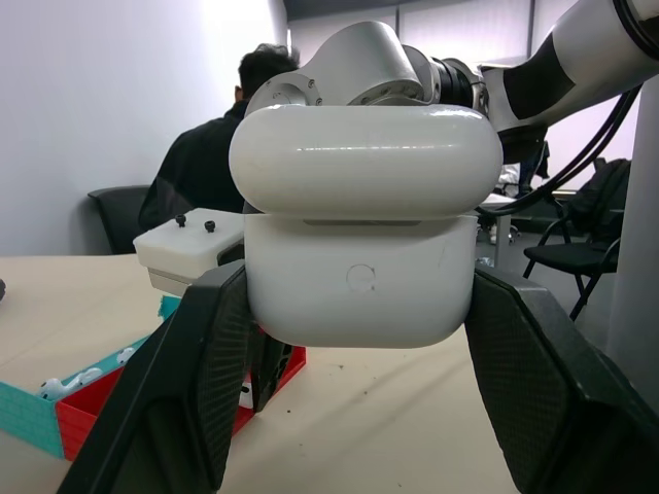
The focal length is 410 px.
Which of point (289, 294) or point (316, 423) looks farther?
point (316, 423)

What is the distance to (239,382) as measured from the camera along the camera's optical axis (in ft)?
0.26

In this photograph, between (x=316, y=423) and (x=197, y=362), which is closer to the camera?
(x=197, y=362)

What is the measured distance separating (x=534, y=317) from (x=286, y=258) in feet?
0.16

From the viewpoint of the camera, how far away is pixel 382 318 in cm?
8.5

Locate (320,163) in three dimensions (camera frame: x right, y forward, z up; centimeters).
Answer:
(-0.1, 7.4, 1.6)

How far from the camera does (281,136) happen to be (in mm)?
75

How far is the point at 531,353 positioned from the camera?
6.5 centimetres

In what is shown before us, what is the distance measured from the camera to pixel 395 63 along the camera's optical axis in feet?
0.67

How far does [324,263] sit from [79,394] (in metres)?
0.22

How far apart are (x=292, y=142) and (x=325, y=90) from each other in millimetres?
157

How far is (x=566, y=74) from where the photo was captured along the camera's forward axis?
10.62 inches

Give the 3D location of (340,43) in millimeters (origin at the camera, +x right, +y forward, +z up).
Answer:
(7, 213, 109)

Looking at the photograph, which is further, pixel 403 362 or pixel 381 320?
pixel 403 362

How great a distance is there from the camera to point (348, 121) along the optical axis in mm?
76

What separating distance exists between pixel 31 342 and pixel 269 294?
419 mm

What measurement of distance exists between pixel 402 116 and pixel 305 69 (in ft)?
0.55

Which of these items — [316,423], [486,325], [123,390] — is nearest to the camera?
[123,390]

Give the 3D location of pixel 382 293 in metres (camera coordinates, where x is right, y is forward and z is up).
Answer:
(0.011, 0.084, -0.009)

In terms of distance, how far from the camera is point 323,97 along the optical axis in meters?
0.22

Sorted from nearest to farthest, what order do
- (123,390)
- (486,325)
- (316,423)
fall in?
(123,390) → (486,325) → (316,423)

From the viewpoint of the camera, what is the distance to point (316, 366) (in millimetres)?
336

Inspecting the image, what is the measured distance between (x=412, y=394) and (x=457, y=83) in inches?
8.98
